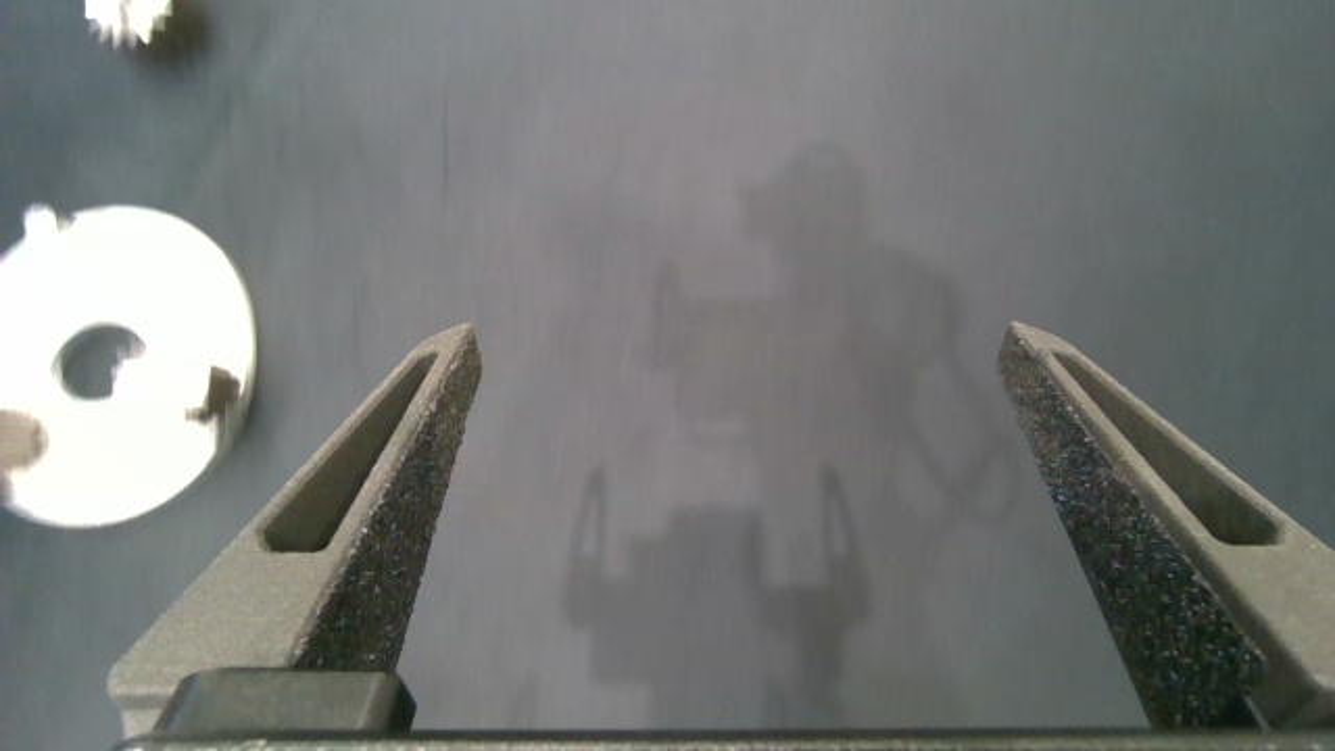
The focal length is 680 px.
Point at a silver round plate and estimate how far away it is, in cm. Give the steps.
Position in the image: (128, 320)
Endpoints: (128, 207), (128, 518)
Span in the image = 518 − 207 = 311 px
True span ≈ 15.4 cm
Depth = focal length × true span ÷ span in the image = 680 × 15.4 ÷ 311 = 33.7 cm
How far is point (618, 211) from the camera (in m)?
0.33
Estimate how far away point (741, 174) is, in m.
0.34
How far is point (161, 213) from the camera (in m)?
0.34
